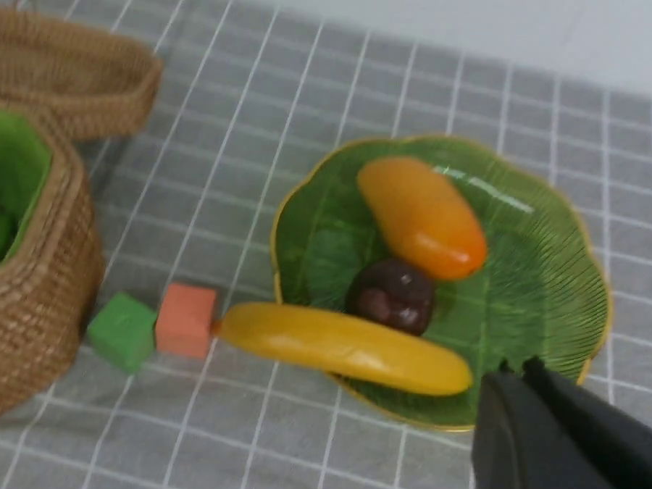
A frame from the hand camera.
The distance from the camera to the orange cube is 48cm.
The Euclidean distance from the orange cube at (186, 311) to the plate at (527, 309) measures 27cm.
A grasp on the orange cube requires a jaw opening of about 4cm.
